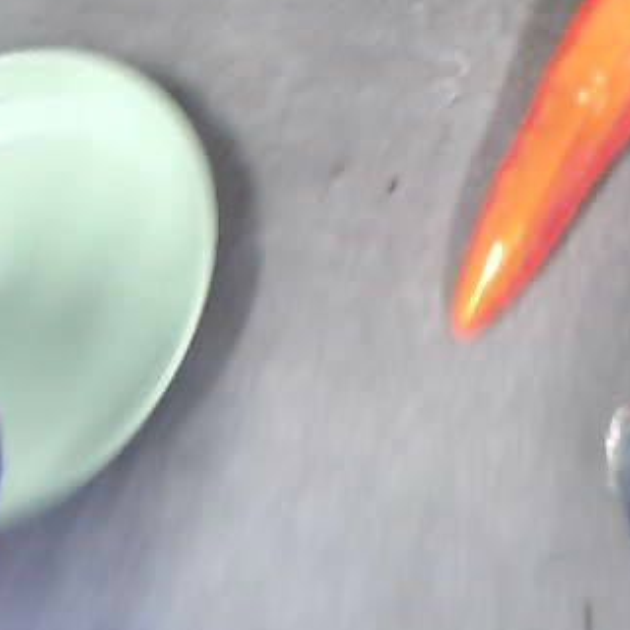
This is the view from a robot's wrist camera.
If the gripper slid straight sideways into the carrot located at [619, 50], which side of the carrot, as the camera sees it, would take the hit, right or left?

Left.

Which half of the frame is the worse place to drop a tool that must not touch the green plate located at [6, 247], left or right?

Left.

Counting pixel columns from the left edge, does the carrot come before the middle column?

No.

